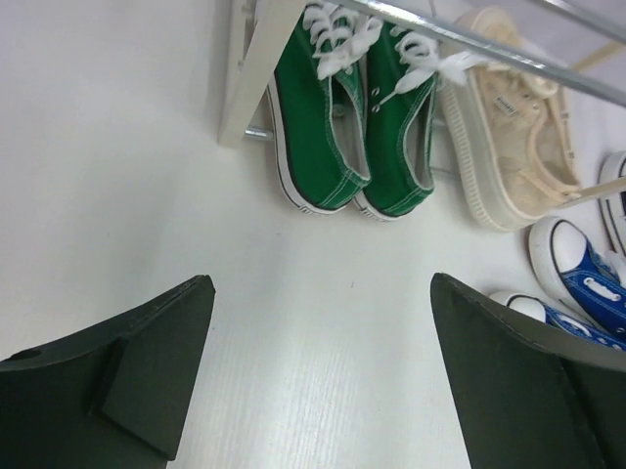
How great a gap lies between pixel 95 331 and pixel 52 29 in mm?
332

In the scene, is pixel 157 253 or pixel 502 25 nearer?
pixel 157 253

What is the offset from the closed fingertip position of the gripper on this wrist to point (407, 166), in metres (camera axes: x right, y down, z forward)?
(0.069, -0.073, 0.150)

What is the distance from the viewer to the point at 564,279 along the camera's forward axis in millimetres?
440

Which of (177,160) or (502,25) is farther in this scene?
(502,25)

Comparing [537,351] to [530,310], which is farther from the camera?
[530,310]

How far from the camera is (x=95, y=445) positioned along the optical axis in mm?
75

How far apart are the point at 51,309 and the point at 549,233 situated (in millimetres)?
493

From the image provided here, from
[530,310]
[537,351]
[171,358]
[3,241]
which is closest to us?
[537,351]

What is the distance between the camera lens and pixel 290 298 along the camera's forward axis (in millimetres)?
340

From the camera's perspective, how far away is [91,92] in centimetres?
31.0

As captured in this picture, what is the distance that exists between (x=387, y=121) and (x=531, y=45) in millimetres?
356

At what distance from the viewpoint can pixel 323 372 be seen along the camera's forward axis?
0.337 m

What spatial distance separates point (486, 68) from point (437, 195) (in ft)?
0.448

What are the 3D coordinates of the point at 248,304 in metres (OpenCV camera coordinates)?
(-0.059, 0.059, 0.324)

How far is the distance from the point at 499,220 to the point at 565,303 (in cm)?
17.3

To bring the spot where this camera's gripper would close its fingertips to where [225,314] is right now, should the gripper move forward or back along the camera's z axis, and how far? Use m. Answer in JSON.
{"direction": "forward", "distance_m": 0.166}

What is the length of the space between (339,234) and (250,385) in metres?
0.157

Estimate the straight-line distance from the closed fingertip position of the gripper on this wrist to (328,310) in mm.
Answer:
208

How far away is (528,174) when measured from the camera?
348 mm

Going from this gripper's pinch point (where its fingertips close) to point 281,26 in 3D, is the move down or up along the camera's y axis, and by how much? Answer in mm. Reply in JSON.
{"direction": "up", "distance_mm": 138}

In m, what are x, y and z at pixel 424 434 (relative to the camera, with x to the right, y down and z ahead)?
(0.103, 0.192, 0.364)

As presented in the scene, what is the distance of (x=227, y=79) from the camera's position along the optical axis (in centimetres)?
35.1

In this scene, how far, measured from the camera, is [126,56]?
0.327 meters

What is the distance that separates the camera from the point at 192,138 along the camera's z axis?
33.4 centimetres

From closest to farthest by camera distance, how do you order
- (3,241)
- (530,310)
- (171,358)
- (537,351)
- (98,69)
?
1. (537,351)
2. (171,358)
3. (3,241)
4. (98,69)
5. (530,310)

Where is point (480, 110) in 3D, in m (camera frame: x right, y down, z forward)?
(0.162, -0.123, 0.377)
